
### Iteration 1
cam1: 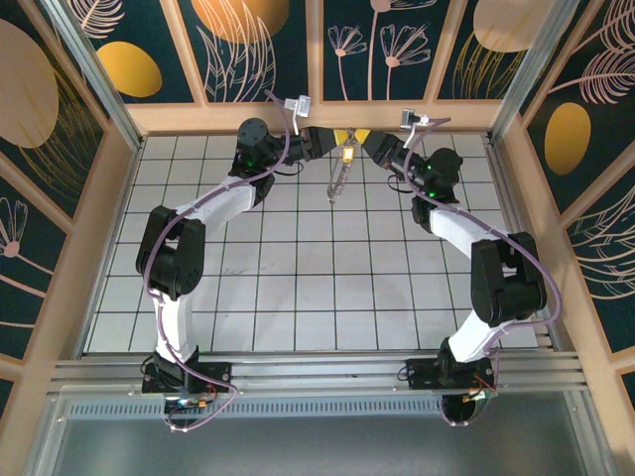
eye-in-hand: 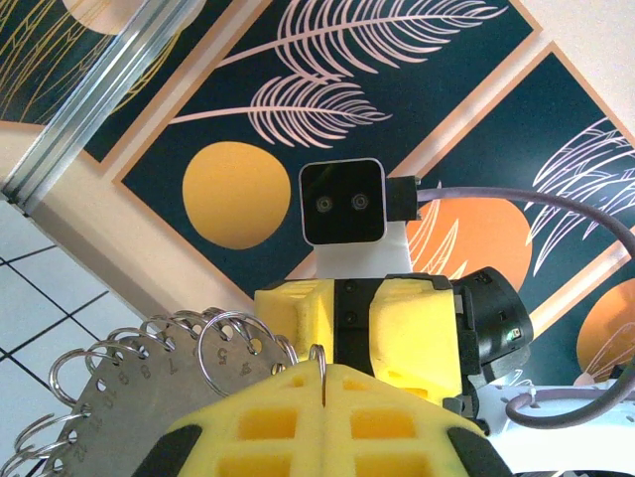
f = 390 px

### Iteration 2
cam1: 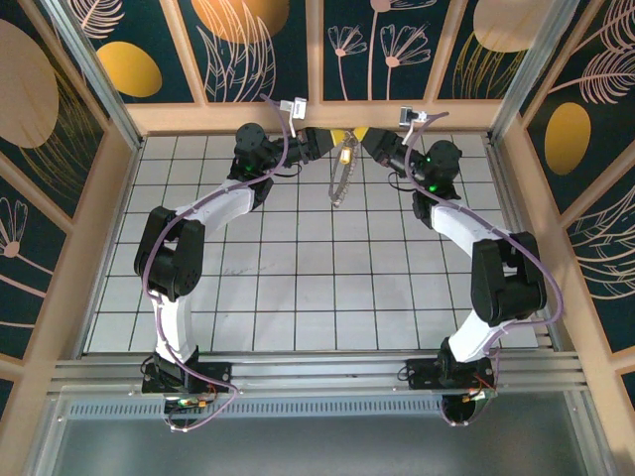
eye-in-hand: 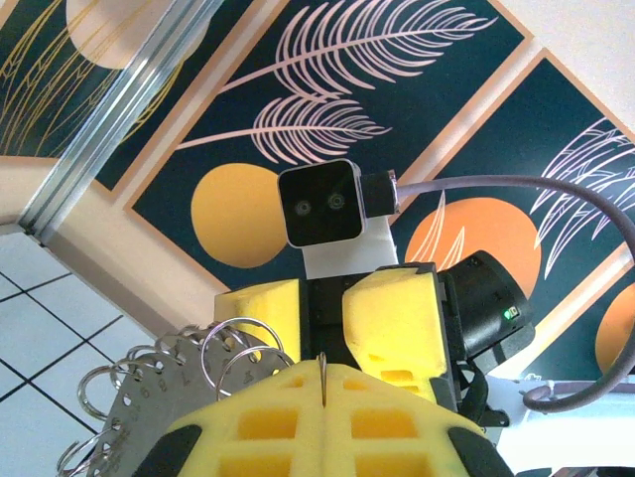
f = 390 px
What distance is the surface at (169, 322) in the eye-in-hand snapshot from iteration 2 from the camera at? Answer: 27.4 inches
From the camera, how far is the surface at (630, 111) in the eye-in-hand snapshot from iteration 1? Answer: 23.6 inches
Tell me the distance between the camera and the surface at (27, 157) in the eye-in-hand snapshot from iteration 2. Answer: 21.5 inches
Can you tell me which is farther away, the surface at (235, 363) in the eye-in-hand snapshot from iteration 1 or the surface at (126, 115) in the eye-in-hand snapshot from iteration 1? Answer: The surface at (126, 115) in the eye-in-hand snapshot from iteration 1
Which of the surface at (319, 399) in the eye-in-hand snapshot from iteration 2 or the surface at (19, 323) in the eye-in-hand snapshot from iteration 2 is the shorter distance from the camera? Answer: The surface at (319, 399) in the eye-in-hand snapshot from iteration 2
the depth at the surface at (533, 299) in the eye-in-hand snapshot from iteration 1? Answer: 26.5 inches
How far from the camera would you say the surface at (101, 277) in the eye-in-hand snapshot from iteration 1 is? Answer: 26.3 inches
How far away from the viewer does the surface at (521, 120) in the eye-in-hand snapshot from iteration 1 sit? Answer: 23.9 inches
